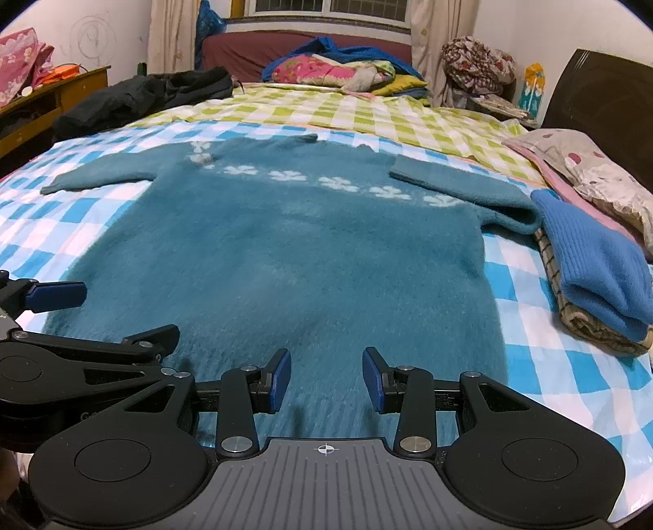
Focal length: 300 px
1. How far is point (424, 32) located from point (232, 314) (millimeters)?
2231 mm
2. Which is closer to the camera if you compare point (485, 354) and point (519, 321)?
point (485, 354)
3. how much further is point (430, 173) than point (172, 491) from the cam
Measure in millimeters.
404 mm
